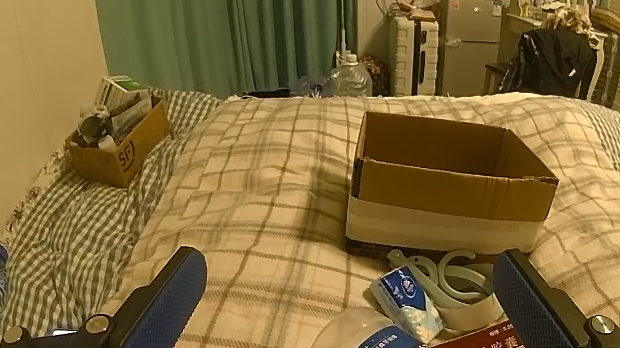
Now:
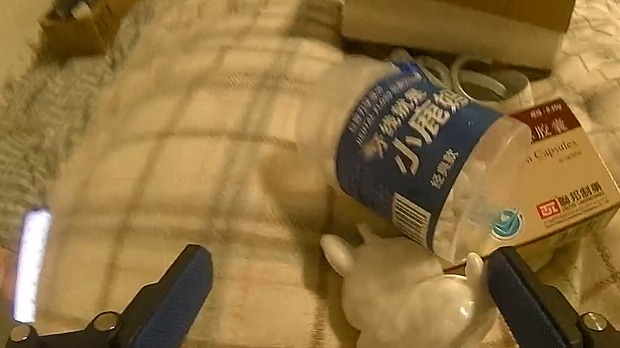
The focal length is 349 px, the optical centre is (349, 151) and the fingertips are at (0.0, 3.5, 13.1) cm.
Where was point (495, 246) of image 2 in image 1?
out of view
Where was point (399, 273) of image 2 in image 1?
out of view
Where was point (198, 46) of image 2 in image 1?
[221, 237]
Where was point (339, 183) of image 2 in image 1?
out of view
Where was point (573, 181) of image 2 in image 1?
out of view
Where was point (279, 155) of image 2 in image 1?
out of view
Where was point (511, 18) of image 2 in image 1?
[493, 219]
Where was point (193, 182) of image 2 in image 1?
out of view
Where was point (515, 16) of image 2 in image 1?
[498, 216]
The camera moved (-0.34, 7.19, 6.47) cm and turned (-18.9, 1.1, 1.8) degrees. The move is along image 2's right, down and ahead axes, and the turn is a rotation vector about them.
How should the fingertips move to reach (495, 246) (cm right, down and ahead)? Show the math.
In image 1: out of view, so can't triangulate
Estimated depth: about 13.9 cm
Right of the camera: about 6.4 cm
Down from the camera: about 4.2 cm
Offset = (right, down, depth) - fingertips = (6.4, 4.2, 13.9) - (0.0, 3.5, 13.1) = (6.4, 0.7, 0.8) cm
Between the fingers? no
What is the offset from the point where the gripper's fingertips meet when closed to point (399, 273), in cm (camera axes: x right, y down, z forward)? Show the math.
In image 1: out of view, so can't triangulate
Estimated depth: about 11.7 cm
Right of the camera: about 1.8 cm
Down from the camera: about 4.3 cm
Offset = (right, down, depth) - fingertips = (1.8, 4.3, 11.7) - (0.0, 3.5, 13.1) = (1.8, 0.8, -1.4) cm
Between the fingers? yes
